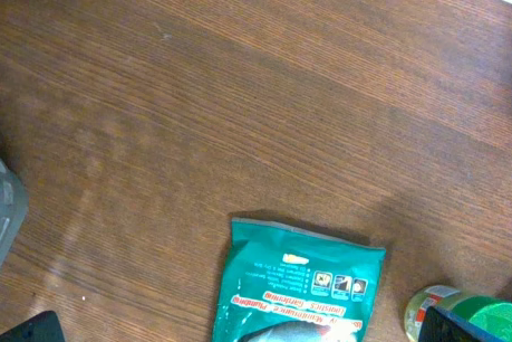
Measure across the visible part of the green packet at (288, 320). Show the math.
Actual size ≈ 12.9 cm
Endpoints: (218, 307), (364, 334)
Size in the image = sqrt((364 - 218)^2 + (334 - 307)^2) = 148 px
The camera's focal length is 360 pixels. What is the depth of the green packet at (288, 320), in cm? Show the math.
Distance = focal length * actual size / size in the image = 360 * 12.9 / 148 = 31.4 cm
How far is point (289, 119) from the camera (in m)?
0.35
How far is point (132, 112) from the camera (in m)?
0.34
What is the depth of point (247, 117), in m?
0.35
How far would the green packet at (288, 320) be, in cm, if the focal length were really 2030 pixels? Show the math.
Distance = focal length * actual size / size in the image = 2030 * 12.9 / 148 = 176.9 cm
